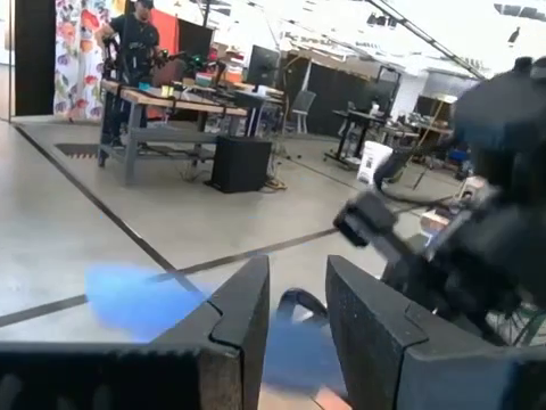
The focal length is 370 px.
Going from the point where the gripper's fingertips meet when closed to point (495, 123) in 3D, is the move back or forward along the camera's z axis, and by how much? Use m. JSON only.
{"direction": "forward", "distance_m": 0.116}

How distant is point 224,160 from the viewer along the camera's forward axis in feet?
13.30

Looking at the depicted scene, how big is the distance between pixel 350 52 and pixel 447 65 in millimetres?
1511

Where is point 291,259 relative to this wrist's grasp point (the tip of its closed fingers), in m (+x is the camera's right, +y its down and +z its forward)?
(0.141, 0.415, 2.859)

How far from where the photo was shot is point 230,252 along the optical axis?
2.79 meters

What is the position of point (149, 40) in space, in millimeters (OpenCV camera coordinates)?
(-1203, -1600, 3568)

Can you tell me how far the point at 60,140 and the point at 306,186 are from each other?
3.13 metres

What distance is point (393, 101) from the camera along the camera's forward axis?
619.9 centimetres

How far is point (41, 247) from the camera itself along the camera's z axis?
220.5 centimetres

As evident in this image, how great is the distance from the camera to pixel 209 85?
419.7cm

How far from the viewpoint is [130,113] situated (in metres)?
3.79

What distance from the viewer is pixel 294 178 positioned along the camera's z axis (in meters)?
5.36

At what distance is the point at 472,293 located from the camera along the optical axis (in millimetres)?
233

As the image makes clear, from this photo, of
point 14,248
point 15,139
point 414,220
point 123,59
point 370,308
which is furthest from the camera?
point 414,220

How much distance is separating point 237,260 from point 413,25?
493.3 cm

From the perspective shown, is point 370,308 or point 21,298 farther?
point 21,298

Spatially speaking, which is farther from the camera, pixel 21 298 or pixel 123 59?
pixel 123 59

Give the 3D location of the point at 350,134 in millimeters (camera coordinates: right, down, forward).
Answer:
(1369, -1229, 6512)

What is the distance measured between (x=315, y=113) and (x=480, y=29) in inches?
105.91

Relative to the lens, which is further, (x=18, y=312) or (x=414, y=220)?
(x=414, y=220)

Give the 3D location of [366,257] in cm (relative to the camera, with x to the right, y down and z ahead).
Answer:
(90.8, 51.3, 357.5)

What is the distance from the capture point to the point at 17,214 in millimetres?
2510

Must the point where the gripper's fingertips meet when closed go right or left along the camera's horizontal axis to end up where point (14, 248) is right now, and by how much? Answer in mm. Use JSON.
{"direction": "left", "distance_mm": 1538}

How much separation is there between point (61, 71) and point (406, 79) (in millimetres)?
5122

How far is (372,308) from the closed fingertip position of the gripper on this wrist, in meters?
0.04

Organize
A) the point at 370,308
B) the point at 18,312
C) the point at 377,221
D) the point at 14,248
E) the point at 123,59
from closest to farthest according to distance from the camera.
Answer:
1. the point at 370,308
2. the point at 377,221
3. the point at 18,312
4. the point at 14,248
5. the point at 123,59

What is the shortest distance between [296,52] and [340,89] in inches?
39.47
